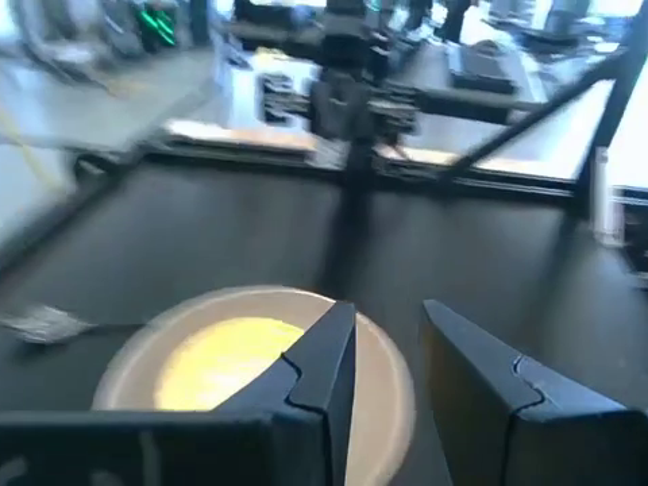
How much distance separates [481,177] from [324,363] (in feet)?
2.51

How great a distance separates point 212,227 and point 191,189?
11.7 centimetres

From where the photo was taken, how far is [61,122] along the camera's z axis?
126.09 inches

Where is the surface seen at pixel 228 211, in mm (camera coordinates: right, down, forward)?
(-135, -45, 634)

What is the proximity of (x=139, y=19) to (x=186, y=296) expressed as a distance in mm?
4802

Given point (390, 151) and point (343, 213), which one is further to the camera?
point (390, 151)

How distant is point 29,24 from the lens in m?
4.09

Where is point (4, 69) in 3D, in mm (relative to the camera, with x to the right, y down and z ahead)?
(-2882, -1569, 4109)

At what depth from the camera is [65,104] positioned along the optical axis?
349.6 centimetres

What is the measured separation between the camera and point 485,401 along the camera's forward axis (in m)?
0.07

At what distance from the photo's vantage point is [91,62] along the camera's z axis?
418.4cm

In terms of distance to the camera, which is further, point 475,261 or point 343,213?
point 343,213

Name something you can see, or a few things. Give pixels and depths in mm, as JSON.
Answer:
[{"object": "plate", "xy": [119, 385], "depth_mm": 313}]

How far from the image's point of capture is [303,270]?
0.53m

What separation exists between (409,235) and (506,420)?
0.56 m

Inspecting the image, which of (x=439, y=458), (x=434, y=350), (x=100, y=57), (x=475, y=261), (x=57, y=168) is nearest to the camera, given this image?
(x=434, y=350)

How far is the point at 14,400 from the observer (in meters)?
0.36

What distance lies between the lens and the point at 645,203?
71.4 centimetres
